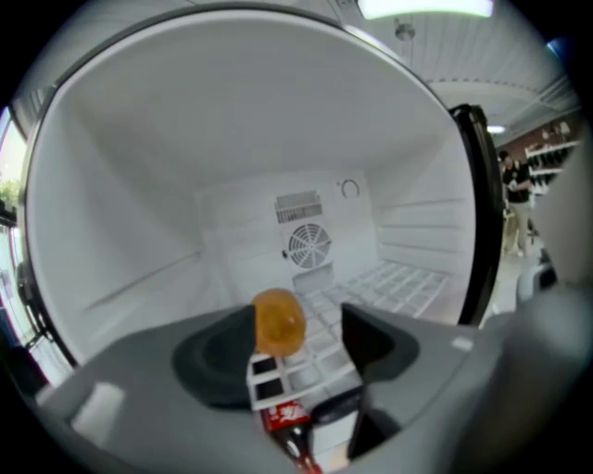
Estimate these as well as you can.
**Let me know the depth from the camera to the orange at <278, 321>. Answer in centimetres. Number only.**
12.0

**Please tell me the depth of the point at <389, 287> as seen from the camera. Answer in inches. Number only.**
7.8

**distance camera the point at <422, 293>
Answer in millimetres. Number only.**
154

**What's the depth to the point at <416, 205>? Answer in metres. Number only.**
0.197

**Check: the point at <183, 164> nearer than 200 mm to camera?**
Yep

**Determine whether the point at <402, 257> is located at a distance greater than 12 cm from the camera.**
Yep

